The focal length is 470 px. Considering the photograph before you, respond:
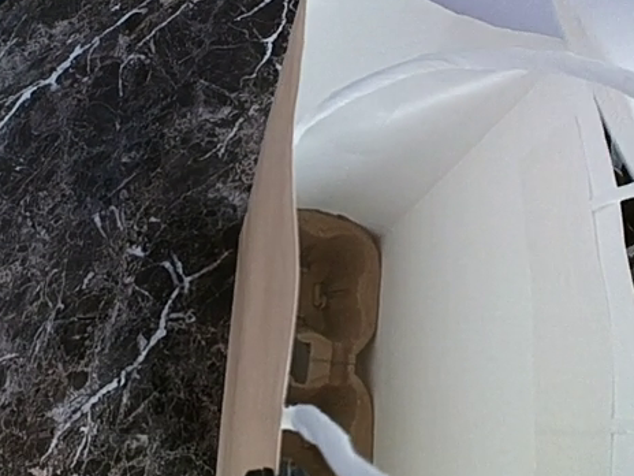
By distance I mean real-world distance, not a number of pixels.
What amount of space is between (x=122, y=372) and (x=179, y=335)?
5.4cm

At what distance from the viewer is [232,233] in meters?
0.386

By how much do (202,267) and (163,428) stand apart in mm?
133

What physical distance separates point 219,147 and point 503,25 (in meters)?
0.414

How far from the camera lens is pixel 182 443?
12.61 inches

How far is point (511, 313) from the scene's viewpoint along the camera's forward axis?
199 millimetres

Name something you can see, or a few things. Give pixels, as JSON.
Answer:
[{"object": "tray", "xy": [332, 319]}]

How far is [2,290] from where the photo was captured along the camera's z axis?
32.3cm

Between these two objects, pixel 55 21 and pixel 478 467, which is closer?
pixel 478 467

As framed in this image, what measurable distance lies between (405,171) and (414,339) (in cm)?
9.5

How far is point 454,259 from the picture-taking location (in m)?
0.242

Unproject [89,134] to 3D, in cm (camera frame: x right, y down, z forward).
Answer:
(-20.7, -9.6, 38.7)

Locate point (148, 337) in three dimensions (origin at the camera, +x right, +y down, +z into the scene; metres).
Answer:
(-0.130, 0.077, 0.342)

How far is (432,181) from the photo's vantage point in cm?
26.5

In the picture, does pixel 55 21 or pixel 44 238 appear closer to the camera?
pixel 44 238

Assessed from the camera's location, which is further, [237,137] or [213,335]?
[237,137]

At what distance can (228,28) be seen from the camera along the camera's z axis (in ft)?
1.524

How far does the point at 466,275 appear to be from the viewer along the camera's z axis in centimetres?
23.1
